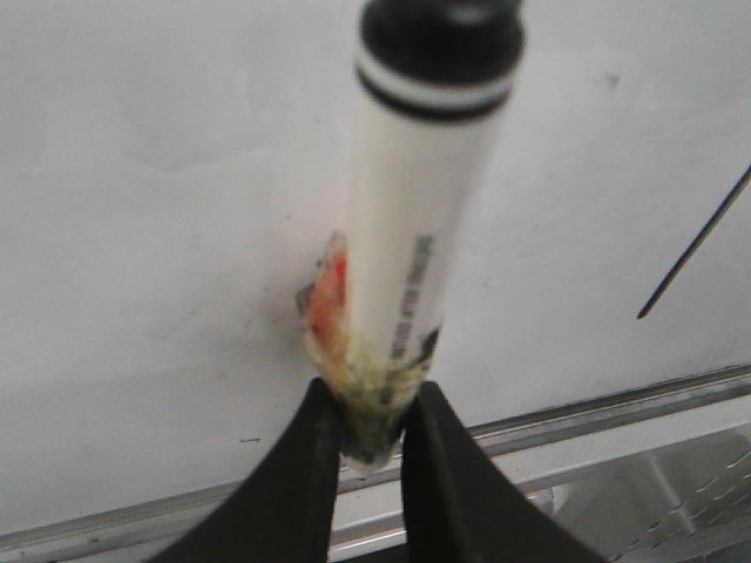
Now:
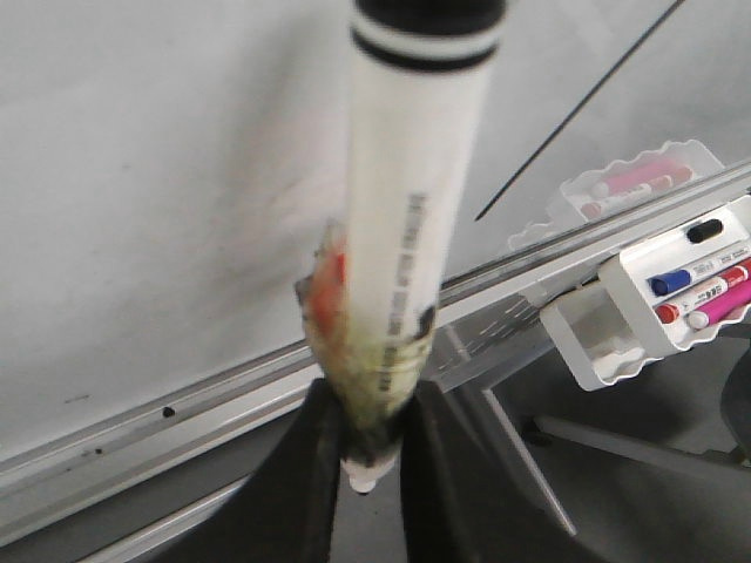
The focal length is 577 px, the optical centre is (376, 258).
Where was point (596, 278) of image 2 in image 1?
out of view
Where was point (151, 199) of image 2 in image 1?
[304, 247]
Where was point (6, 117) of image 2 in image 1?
[205, 168]
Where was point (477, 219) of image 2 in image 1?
[640, 317]
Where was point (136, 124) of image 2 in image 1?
[291, 180]
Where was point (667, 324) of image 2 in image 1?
out of view
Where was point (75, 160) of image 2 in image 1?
[249, 205]
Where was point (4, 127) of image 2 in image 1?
[203, 175]
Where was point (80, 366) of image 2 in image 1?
[251, 404]
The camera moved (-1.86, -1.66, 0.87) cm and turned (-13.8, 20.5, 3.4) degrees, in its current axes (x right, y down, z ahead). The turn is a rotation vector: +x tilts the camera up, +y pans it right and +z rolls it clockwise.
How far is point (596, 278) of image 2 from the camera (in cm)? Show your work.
In image 1: out of view, so can't triangulate
Depth ≈ 54.0 cm
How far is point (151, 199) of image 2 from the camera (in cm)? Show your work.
In image 1: (304, 247)
Lens distortion: small
Corrected for the turn = (304, 247) rotated by (13.8, -20.5, -3.4) degrees = (61, 105)
Parallax in y = 105 − 199 = -94 px
Pixels from centre = 105 − 258 = -153 px
Depth = (focal length × move down − pixels from centre × move ahead) / parallax = (577 × (-1.66) − (-153) × 0.87) / (-94) = (-957.82 − (-133.11)) / (-94) = -824.71 / (-94) = 8.8 cm
